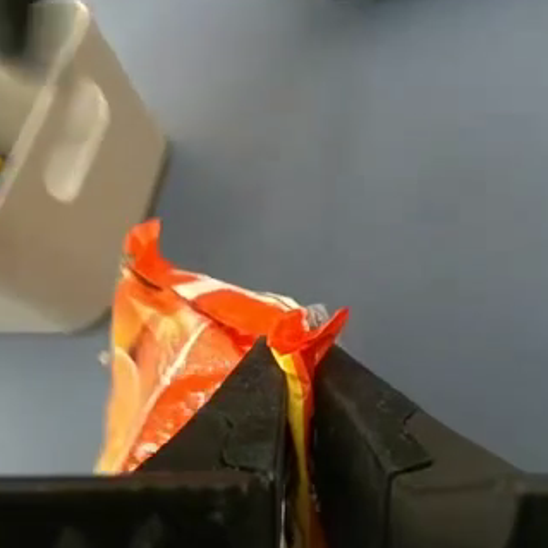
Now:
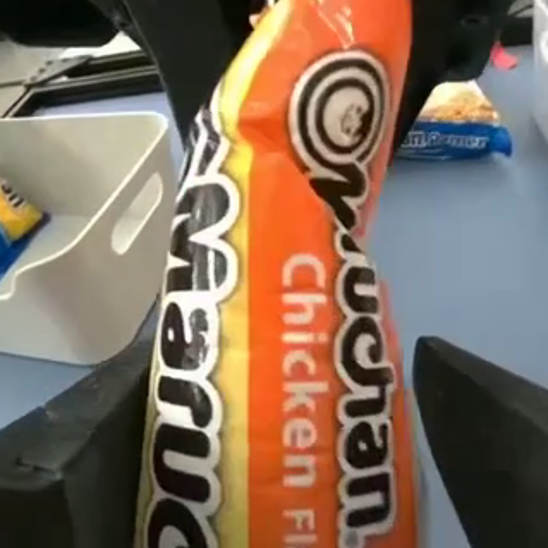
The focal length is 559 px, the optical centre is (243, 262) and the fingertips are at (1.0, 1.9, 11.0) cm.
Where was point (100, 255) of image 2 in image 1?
[40, 207]
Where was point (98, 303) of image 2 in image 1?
[62, 262]
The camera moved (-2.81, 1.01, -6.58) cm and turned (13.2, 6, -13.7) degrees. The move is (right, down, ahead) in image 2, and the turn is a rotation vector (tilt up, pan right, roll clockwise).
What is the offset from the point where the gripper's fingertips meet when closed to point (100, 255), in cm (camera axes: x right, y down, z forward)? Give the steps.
Same point in image 1: (40, 207)
Lens distortion: small
Corrected for the turn = (40, 207) rotated by (-13.2, -6, 13.7) degrees = (-23, 280)
Parallax in x = -23 − 100 = -123 px
Pixels from centre = -23 − 243 = -266 px
Depth = (focal length × move right − pixels from centre × move ahead) / parallax = (559 × (-2.81) − (-266) × (-6.58)) / (-123) = (-1570.79 − 1750.28) / (-123) = -3321.07 / (-123) = 27.0 cm
Right of the camera = (x − centre x) × depth / focal length = (100 − 243) × 27.0 / 559 = -6.9 cm
Down from the camera = (y − centre y) × depth / focal length = (255 − 262) × 27.0 / 559 = -0.3 cm
Offset = (right, down, depth) − fingertips = (-6.9, -0.3, 27.0) − (1.0, 1.9, 11.0) = (-7.9, -2.2, 16.0) cm
Between the fingers? no
